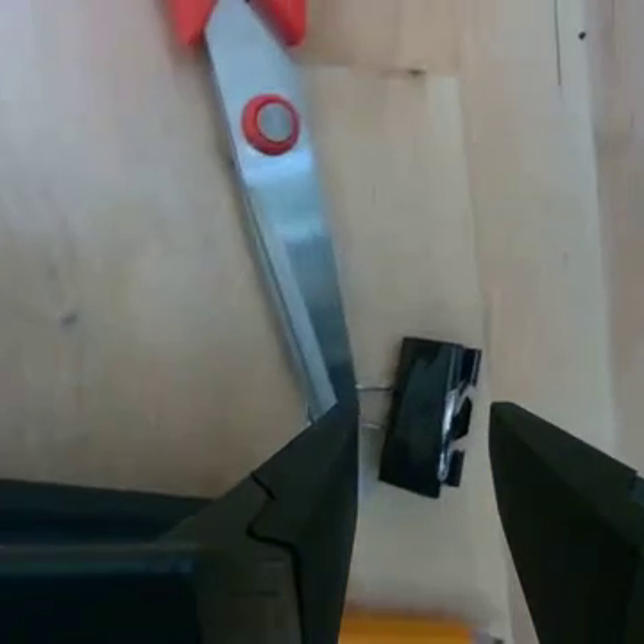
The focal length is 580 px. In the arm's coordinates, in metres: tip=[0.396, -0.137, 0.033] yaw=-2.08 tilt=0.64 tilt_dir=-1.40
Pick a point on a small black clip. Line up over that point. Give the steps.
Small black clip: at (432, 415)
Going straight down, the gripper lands at: (374, 418)
Gap right in the image ≈ 0.010 m
Gap up in the image ≈ 0.001 m
Image right, in the arm's axes = (cos(yaw), sin(yaw)) = (cos(-2.08), sin(-2.08)) = (-0.487, -0.873)
Image up, in the arm's axes = (-sin(yaw), cos(yaw)) = (0.873, -0.487)
Move = gap right × image right + gap up × image up = 0.010 × (-0.487, -0.873) + 0.001 × (0.873, -0.487) = (-0.004, -0.009) m
Target = tip + move = (0.396, -0.137) + (-0.004, -0.009) = (0.392, -0.146) m
Distance to move = √((-0.004)² + (-0.009)²) = 0.010 m
Lined up already (within 0.02 m)? 0.010 < 0.02, so yes
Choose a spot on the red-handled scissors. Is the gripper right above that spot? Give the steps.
Red-handled scissors: at (281, 215)
Going straight down, the gripper lands at: (374, 418)
Gap right in the image ≈ -0.023 m
Gap up in the image ≈ 0.041 m
Image right, in the arm's axes = (cos(yaw), sin(yaw)) = (cos(-2.08), sin(-2.08)) = (-0.487, -0.873)
Image up, in the arm's axes = (-sin(yaw), cos(yaw)) = (0.873, -0.487)
Move = gap right × image right + gap up × image up = -0.023 × (-0.487, -0.873) + 0.041 × (0.873, -0.487) = (0.047, 0.000) m
Target = tip + move = (0.396, -0.137) + (0.047, 0.000) = (0.443, -0.137) m
Distance to move = √(0.047² + 0.000²) = 0.047 m
Lined up (within 0.02 m)? 0.047 ≥ 0.02, so no
